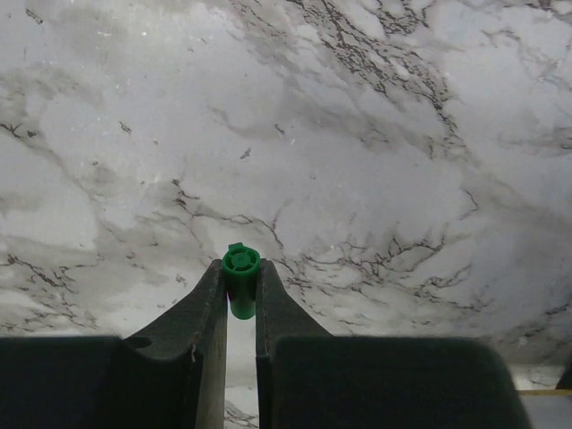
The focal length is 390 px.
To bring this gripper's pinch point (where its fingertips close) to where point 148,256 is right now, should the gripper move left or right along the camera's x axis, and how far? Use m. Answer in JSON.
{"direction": "left", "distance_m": 0.054}

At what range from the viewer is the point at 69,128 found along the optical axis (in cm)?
16.6

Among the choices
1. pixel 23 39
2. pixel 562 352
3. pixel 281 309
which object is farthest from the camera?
pixel 562 352

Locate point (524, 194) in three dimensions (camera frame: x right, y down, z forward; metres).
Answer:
(0.128, -0.011, 0.214)

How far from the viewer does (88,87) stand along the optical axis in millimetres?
161

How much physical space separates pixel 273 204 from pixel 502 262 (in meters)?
0.14

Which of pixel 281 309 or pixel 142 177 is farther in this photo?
pixel 142 177

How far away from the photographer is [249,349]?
8.90 inches

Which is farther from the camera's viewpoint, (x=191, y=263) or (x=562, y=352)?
(x=562, y=352)

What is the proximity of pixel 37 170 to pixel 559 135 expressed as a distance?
10.07 inches

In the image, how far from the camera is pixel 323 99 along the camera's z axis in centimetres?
17.9

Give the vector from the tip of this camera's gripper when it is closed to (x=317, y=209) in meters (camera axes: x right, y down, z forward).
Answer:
(0.032, -0.023, 0.051)

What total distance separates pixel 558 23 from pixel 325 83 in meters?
0.11

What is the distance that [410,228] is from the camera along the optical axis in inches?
8.32

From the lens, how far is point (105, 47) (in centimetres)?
15.7

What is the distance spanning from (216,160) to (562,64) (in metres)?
0.17

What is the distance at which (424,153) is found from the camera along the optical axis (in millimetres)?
197

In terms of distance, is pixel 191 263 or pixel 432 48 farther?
pixel 191 263

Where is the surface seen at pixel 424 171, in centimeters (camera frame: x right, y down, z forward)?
(7.0, -2.2, 20.0)

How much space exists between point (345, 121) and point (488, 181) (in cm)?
8.6

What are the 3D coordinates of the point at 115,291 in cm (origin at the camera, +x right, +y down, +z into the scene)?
(-9.0, 4.1, 19.9)

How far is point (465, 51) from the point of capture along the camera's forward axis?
0.18 m

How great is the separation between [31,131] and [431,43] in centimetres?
18.2

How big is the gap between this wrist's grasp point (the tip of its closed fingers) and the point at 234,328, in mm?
85

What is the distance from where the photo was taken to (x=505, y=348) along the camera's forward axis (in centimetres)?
25.6

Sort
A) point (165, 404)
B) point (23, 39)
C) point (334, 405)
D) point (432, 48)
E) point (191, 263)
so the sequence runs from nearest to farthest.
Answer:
1. point (334, 405)
2. point (165, 404)
3. point (23, 39)
4. point (432, 48)
5. point (191, 263)

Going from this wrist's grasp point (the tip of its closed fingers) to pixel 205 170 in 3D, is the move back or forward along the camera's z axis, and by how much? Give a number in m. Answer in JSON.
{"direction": "forward", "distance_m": 0.034}
